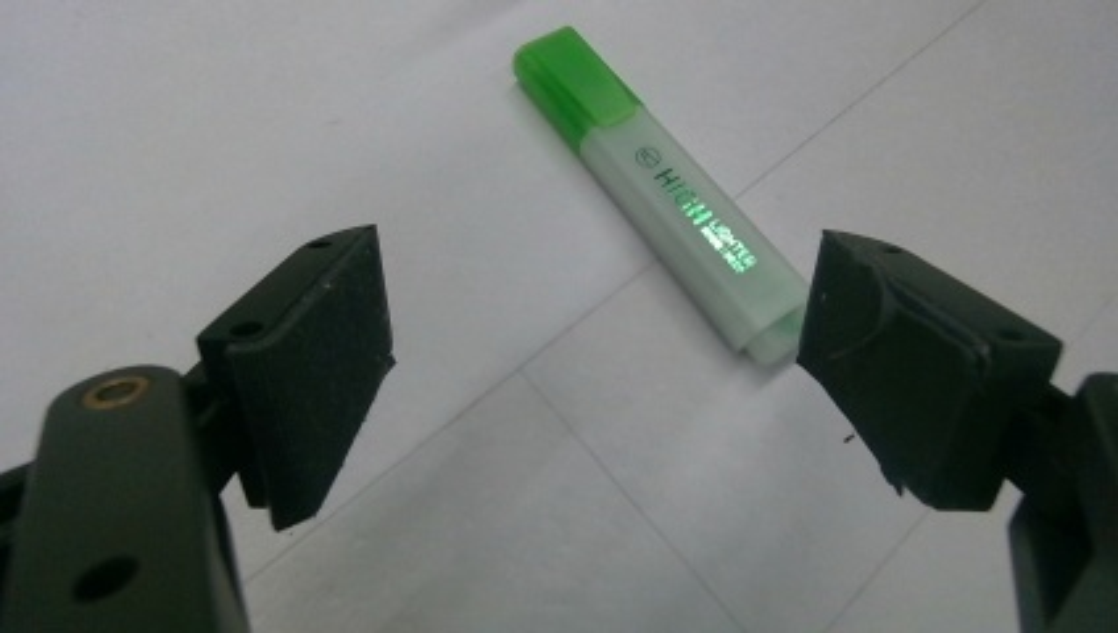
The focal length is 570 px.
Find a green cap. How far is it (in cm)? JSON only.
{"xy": [584, 98], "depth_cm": 16.7}
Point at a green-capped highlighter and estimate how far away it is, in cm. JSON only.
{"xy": [742, 283], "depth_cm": 14.4}
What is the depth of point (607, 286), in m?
0.16
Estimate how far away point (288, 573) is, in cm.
13.0
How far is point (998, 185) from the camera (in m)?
0.17
